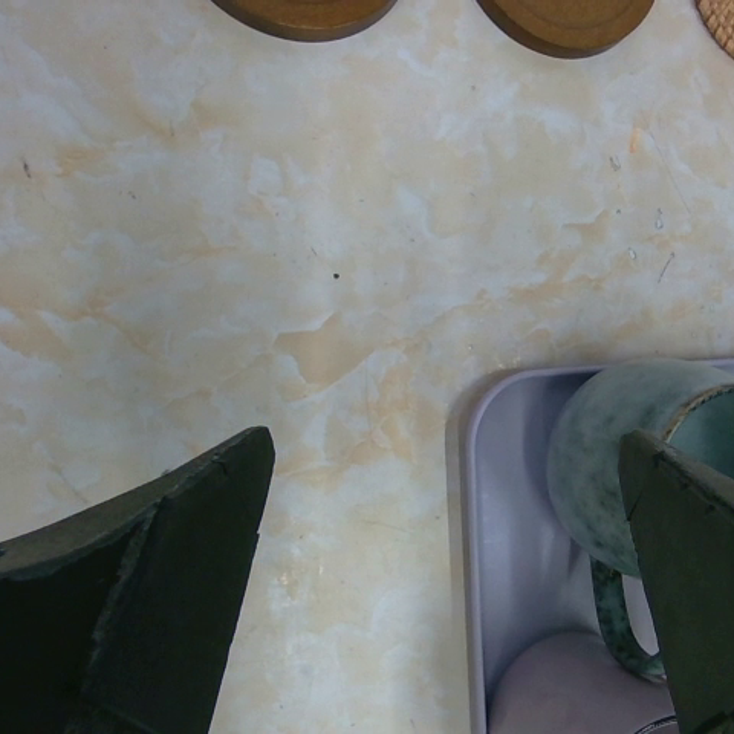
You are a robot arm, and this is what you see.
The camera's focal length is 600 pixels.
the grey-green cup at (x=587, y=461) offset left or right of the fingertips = Right by 2.2 inches
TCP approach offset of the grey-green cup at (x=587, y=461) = 1.7 inches
